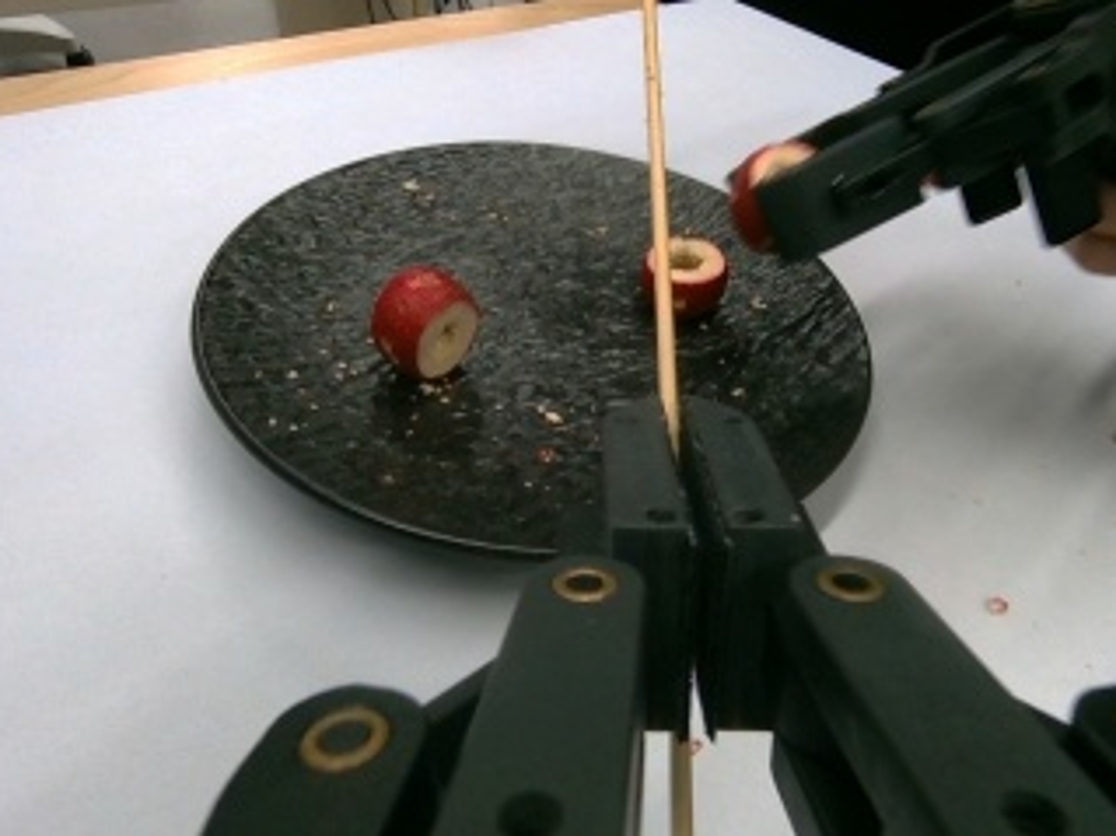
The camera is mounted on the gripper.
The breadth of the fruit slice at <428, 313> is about 1.2 in.
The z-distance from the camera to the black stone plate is 7.9 in.
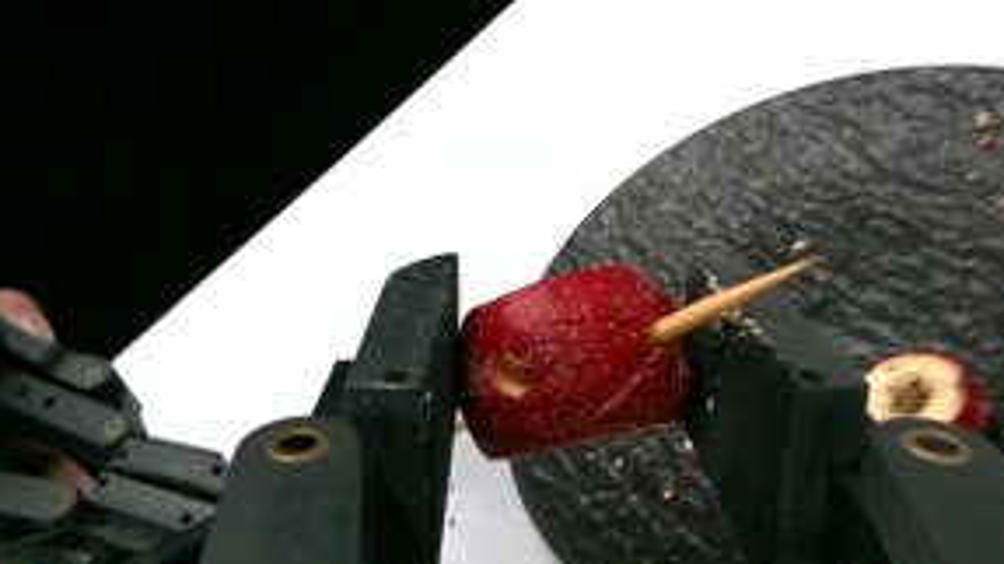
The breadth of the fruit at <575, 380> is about 0.9 in.
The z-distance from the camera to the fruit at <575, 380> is 3.4 in.
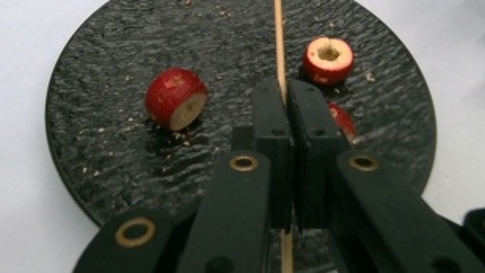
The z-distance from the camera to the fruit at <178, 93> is 6.3 in.
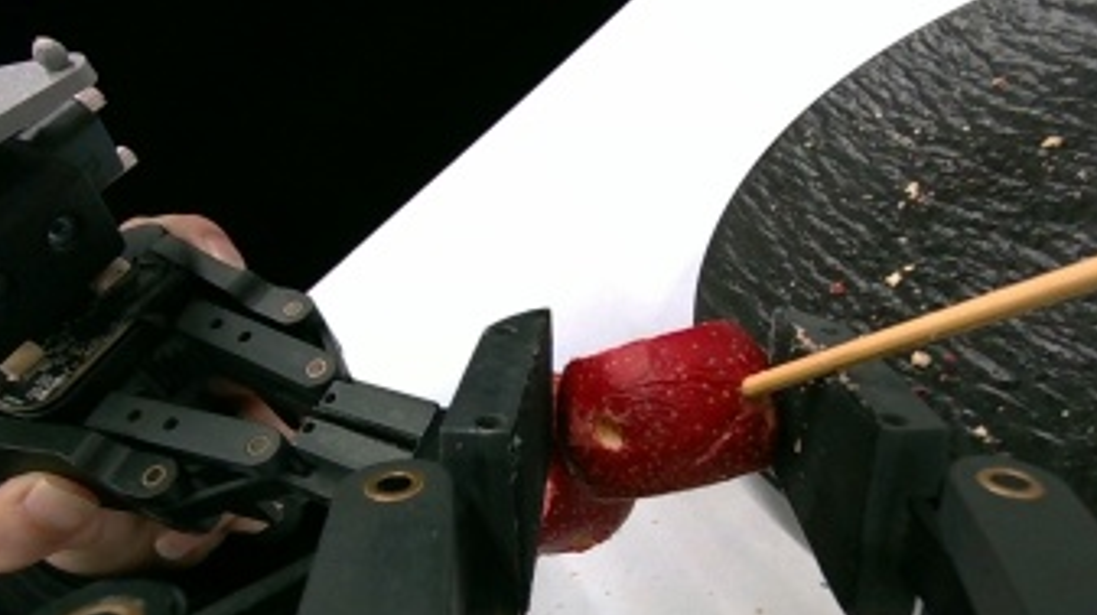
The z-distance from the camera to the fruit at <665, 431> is 3.5 in.
